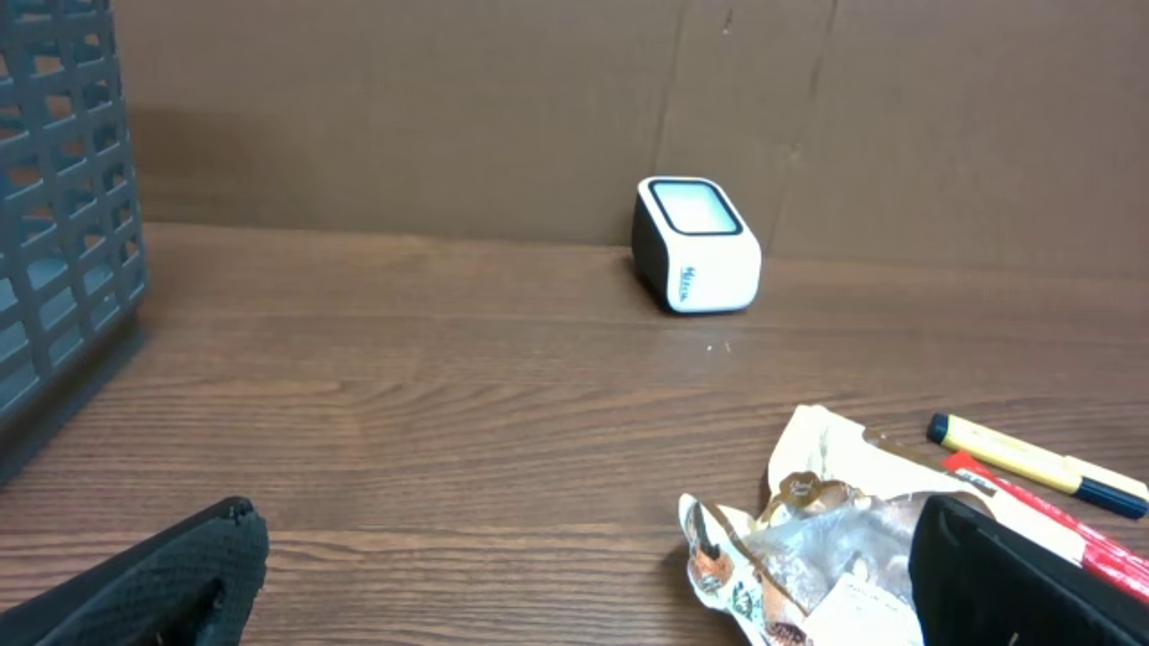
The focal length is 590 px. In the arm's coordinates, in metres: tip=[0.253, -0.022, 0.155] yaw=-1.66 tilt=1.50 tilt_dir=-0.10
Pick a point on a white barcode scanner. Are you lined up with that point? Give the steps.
White barcode scanner: pixel (695, 248)
Spot straight below the gripper: below the image
Error right in the image ~ 0.110 m
Error up in the image ~ 0.387 m
Image right, in the arm's axes = (cos(yaw), sin(yaw)) = (cos(-1.66), sin(-1.66)) = (-0.089, -0.996)
Image up, in the arm's axes = (-sin(yaw), cos(yaw)) = (0.996, -0.089)
Move = error right * image right + error up * image up = 0.110 * (-0.089, -0.996) + 0.387 * (0.996, -0.089) = (0.376, -0.144) m
Goal = tip + move = (0.253, -0.022) + (0.376, -0.144) = (0.629, -0.166) m
Length of the move = sqrt(0.376**2 + (-0.144)**2) = 0.403 m
Lined up (within 0.02 m)? 0.403 >= 0.02, so no
